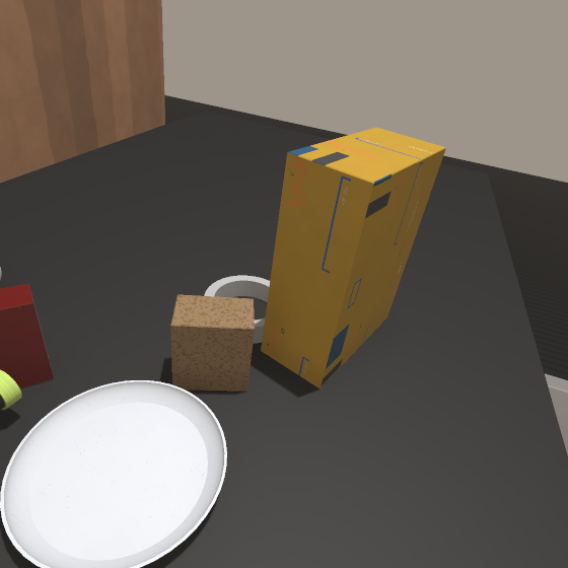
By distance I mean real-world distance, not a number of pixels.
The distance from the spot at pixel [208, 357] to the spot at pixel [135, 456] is 3.8 in.
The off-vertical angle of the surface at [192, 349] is 0 degrees.
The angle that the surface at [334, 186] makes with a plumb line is 0 degrees.
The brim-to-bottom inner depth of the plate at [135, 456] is 0.5 in.
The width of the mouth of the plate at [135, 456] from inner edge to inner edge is 5.9 in.
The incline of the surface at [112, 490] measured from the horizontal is 0 degrees.
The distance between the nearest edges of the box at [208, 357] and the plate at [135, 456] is 0.3 in.
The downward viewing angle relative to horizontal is 34 degrees.
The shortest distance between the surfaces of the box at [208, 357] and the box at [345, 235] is 0.8 in.
